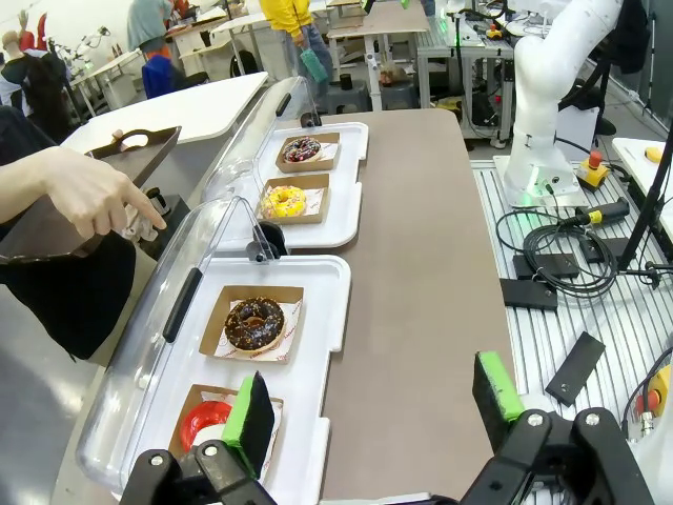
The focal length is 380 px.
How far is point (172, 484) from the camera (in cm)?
8.1
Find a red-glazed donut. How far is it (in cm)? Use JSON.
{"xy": [206, 415], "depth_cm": 44.3}
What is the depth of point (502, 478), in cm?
6.9
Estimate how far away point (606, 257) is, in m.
0.72
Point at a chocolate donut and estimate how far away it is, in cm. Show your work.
Pixel: (256, 323)
Endpoints: (225, 334), (283, 314)
Size in pixels = √((283 - 225)² + (334 - 314)²) = 61 px
Physical size ≈ 9.2 cm
Distance from the camera = focal length × physical size / size in pixels = 380 × 9.2 / 61 = 57.3 cm
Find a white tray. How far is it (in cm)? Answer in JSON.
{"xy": [296, 381], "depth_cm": 49.7}
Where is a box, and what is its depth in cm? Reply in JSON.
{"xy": [309, 165], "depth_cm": 86.4}
